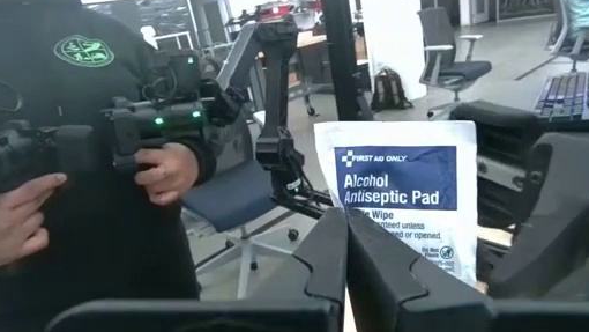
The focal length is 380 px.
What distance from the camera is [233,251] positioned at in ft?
6.576

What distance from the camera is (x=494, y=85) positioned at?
10.967ft

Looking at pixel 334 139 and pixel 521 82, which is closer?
pixel 334 139

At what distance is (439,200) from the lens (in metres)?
0.112

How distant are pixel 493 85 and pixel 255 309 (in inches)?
152.34

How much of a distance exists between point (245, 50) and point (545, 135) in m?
0.672

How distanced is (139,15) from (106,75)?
12.003 ft

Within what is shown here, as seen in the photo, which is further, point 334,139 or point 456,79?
point 456,79

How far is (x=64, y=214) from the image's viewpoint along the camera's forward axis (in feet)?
1.869

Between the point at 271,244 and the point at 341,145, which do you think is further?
the point at 271,244

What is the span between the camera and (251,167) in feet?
6.632

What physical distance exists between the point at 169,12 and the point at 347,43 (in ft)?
12.553

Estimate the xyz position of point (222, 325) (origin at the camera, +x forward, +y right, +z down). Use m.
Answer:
(0.035, -0.007, 0.015)

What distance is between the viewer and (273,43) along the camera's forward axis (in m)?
0.794

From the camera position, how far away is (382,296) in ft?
0.223

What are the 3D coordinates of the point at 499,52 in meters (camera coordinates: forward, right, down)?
(4.008, 2.270, -1.252)

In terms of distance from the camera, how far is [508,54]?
12.871ft
